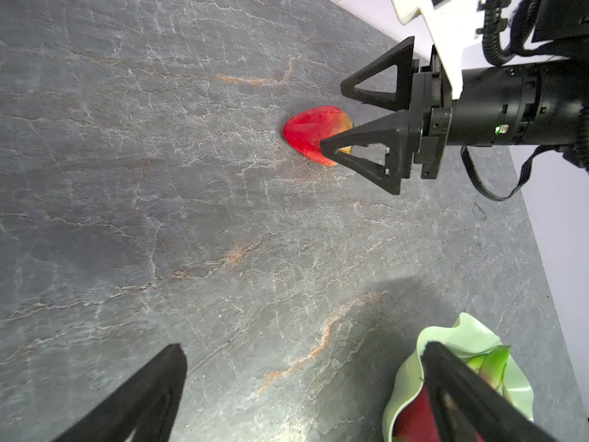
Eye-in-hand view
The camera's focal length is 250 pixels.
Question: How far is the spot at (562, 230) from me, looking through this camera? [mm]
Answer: Estimated at 535 mm.

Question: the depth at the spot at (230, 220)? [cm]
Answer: I'd say 22.3 cm.

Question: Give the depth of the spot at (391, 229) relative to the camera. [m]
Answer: Looks like 0.323 m.

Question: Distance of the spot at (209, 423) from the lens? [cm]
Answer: Estimated at 18.2 cm.

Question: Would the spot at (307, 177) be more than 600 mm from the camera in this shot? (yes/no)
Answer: No

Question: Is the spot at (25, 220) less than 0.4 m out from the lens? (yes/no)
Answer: Yes

